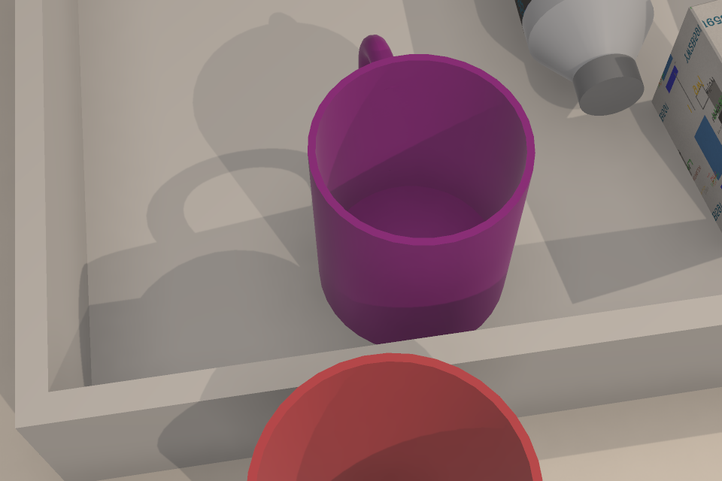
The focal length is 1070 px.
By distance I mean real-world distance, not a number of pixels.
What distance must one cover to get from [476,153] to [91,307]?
184 mm

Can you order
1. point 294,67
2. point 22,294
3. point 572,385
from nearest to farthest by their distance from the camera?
1. point 22,294
2. point 572,385
3. point 294,67

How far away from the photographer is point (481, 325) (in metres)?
0.474

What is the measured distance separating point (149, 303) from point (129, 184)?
64 mm

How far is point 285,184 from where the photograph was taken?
50.8 cm

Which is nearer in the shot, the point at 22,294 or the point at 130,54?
the point at 22,294

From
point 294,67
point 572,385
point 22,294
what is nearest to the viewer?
point 22,294

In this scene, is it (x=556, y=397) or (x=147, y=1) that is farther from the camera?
(x=147, y=1)

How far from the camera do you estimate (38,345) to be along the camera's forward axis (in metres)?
0.393

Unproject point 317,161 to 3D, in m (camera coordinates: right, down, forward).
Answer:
(-0.016, -0.029, 0.397)

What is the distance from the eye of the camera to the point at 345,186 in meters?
0.476

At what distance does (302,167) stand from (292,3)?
0.101 meters

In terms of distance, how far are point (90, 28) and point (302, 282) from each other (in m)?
0.184

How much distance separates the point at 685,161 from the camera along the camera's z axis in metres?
0.509

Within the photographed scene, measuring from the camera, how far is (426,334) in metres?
0.451

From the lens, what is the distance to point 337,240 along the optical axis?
0.407 meters

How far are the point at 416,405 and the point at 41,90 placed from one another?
8.16 inches

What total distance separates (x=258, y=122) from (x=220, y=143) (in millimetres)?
21

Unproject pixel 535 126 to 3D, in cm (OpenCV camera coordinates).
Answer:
(8.5, -5.6, 52.3)

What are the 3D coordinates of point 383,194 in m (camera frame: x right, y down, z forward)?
(0.011, -0.022, 0.501)

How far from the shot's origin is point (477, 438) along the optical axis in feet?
1.206

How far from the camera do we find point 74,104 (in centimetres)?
51.3

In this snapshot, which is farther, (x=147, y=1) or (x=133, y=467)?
(x=147, y=1)
